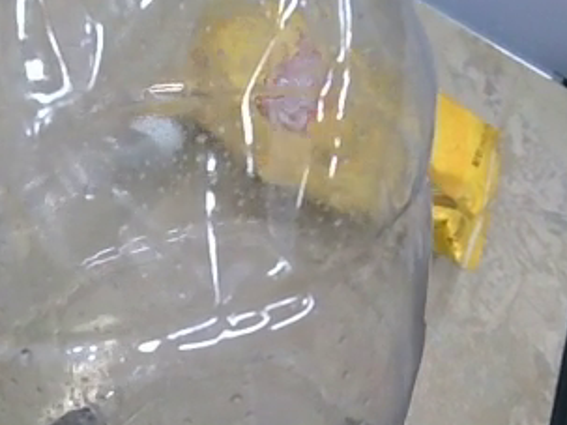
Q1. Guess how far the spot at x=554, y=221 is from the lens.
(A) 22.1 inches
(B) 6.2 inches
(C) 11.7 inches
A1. A

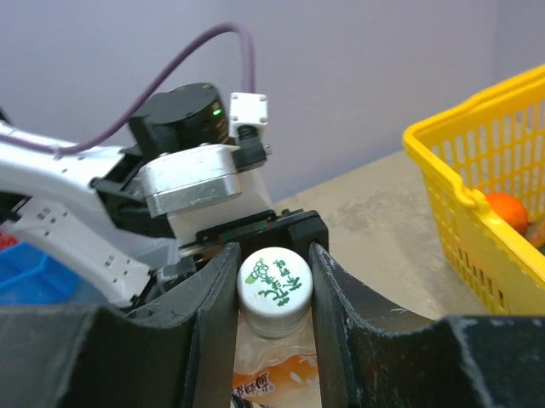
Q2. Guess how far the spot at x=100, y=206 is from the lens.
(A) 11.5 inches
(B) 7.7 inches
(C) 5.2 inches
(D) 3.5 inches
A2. A

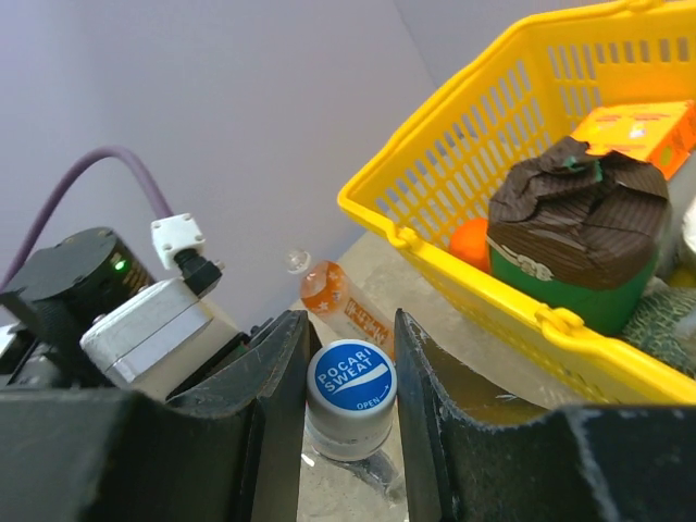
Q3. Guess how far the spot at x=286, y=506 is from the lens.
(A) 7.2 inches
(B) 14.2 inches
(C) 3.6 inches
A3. C

